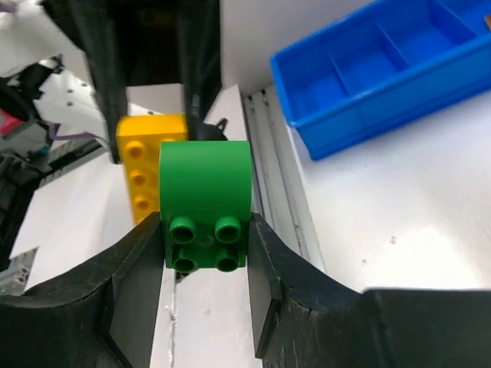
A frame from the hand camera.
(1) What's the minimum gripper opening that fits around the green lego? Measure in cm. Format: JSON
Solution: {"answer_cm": 3.1}
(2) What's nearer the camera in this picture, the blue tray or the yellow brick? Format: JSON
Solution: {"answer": "yellow brick"}
